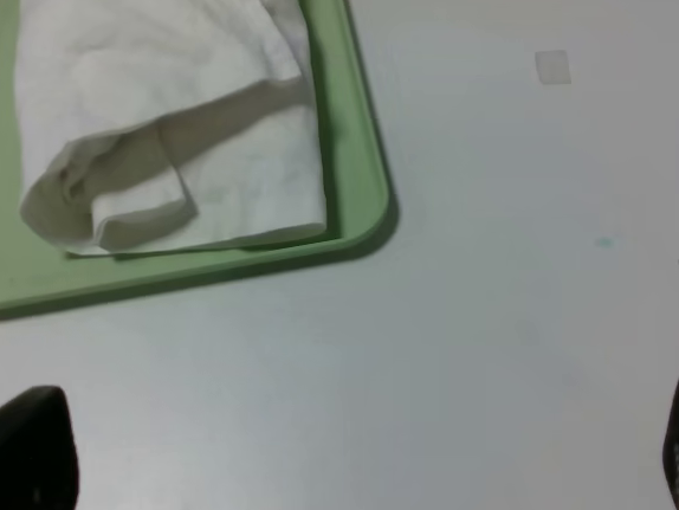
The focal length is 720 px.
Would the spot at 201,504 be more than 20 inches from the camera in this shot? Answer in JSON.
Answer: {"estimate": false}
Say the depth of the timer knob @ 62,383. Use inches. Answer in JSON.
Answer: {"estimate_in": null}
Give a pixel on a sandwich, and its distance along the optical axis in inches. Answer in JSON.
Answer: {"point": null, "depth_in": null}
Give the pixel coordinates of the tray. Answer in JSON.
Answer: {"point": [359, 169]}
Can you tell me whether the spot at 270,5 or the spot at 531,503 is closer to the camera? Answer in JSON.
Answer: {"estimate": "spot at 531,503"}
